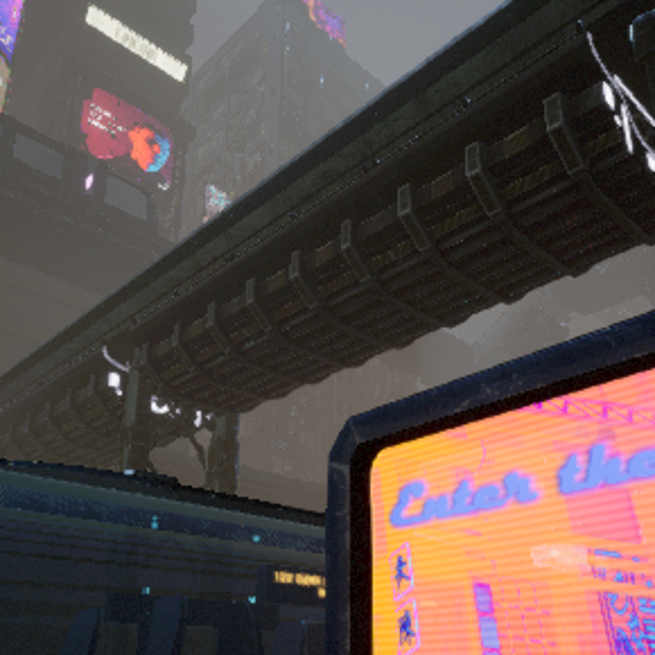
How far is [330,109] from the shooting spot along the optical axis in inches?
2799

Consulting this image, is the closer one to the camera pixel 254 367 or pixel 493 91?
pixel 493 91

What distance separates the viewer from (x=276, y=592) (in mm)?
4821

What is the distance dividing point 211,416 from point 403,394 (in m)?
43.0

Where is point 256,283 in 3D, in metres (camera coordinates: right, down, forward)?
(-1.35, -0.77, 14.43)

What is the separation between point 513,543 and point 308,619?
1201 inches

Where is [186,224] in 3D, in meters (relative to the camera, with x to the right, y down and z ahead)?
(-12.85, -9.03, 69.54)

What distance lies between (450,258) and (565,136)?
2.70 meters

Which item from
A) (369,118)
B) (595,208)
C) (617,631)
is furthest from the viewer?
(369,118)

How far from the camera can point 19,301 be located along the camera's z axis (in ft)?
138

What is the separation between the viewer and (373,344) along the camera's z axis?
47.5 feet

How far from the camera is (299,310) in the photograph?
14.1 meters

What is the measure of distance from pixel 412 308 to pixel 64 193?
2587cm

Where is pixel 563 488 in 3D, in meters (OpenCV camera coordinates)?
(21.35, 14.69, 62.70)

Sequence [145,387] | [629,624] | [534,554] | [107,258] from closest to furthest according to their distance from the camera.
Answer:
[145,387], [534,554], [107,258], [629,624]

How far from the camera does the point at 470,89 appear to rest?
11365mm

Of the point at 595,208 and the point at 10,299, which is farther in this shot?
the point at 10,299

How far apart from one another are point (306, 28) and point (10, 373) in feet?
185

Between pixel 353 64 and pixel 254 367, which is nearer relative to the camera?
pixel 254 367

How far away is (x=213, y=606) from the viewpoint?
22.7 ft

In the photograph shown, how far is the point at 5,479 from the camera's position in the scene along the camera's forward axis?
4.75m

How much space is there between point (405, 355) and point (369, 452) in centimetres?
5028

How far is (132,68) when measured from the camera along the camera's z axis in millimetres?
55633
